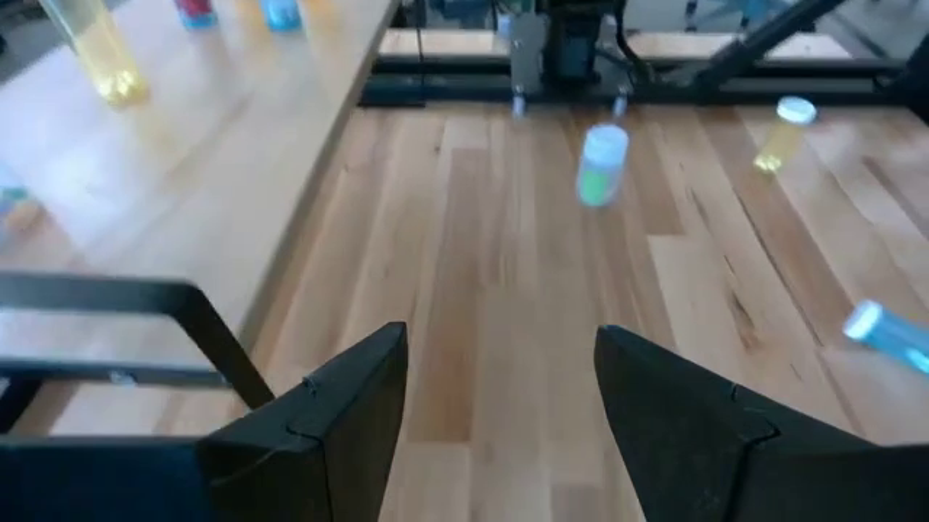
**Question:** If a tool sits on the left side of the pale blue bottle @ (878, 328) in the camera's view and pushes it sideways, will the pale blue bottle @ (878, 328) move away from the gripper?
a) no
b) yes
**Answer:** b) yes

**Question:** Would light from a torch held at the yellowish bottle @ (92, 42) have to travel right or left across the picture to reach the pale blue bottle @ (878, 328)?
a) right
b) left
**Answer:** a) right

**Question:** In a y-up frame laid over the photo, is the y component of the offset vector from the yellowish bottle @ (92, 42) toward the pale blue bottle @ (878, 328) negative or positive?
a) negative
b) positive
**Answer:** a) negative

